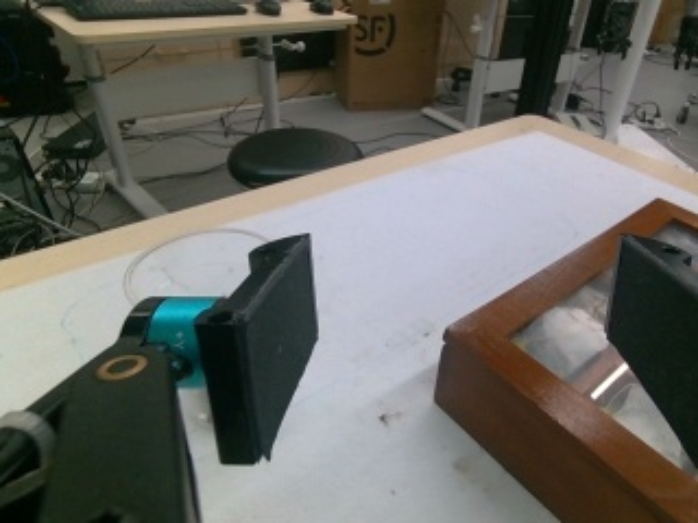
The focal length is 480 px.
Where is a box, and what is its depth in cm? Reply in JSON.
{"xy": [387, 49], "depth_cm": 250.4}
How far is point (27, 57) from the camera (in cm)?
203.8
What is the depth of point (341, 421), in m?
0.270
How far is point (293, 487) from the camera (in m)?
0.237
